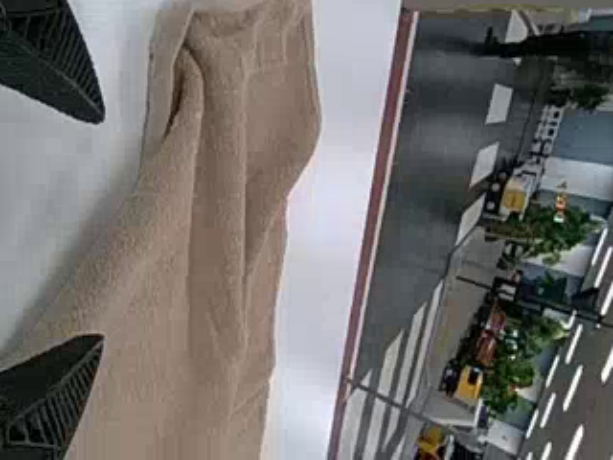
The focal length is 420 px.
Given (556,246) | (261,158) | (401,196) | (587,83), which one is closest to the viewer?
(261,158)

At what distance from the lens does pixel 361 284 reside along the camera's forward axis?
11.035 feet

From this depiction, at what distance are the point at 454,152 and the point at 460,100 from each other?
63.8 cm

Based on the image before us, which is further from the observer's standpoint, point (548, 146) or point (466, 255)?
point (548, 146)

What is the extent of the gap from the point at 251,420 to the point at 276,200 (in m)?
0.256

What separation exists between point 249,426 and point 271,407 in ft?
0.177

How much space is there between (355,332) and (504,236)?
568.9cm

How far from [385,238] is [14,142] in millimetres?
3486

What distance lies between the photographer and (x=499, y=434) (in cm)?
1155.7

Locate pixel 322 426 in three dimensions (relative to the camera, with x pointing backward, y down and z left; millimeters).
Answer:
(-688, 324, -25)

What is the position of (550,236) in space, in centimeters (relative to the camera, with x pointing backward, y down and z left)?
(-808.8, 12.4, -449.8)

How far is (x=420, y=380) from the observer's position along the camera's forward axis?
689.4 cm

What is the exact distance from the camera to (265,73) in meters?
0.326

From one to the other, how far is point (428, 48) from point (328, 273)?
3.130m

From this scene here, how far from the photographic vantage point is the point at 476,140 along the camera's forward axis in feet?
18.875

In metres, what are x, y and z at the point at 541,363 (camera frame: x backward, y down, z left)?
(-12.127, 3.712, -6.492)

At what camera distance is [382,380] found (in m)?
4.787

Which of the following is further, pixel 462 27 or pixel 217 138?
pixel 462 27

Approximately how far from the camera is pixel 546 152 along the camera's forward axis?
1337.0 cm

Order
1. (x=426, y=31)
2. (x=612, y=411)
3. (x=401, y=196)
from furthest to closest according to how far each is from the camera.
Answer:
(x=612, y=411) > (x=401, y=196) > (x=426, y=31)

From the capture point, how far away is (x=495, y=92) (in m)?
6.053

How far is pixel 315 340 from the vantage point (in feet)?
1.845

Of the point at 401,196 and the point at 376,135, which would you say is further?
the point at 401,196
